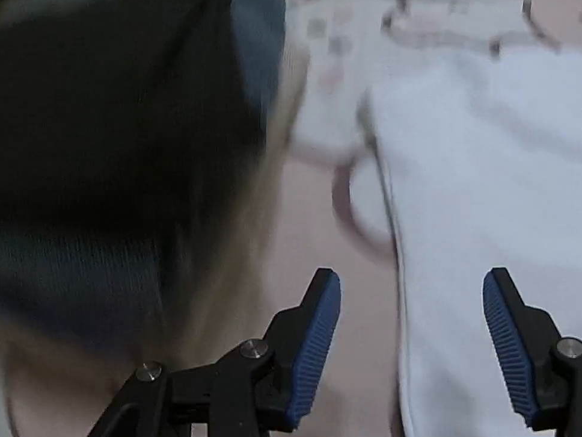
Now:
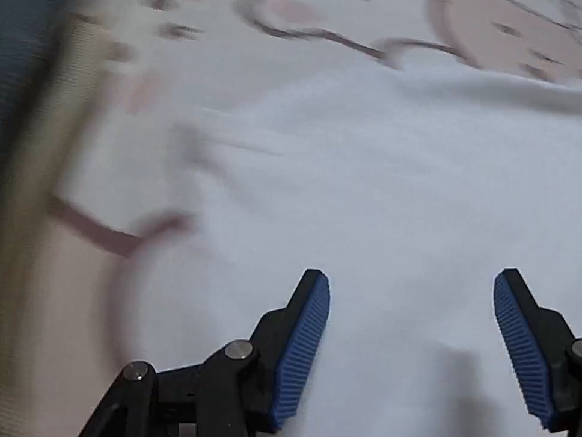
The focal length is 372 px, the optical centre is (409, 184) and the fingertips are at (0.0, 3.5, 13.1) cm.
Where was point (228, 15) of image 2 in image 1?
[371, 30]
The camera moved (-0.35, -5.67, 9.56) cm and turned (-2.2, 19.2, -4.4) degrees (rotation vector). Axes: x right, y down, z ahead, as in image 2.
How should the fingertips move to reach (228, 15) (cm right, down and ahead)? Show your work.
In image 1: (371, 30)
Lens distortion: too large to triangulate
Depth by eye ≈ 25.6 cm
Right of the camera ≈ -14.9 cm
Down from the camera ≈ -13.9 cm
Offset = (right, down, depth) - fingertips = (-14.9, -13.9, 25.6) - (0.0, 3.5, 13.1) = (-14.9, -17.4, 12.5) cm
Between the fingers? no
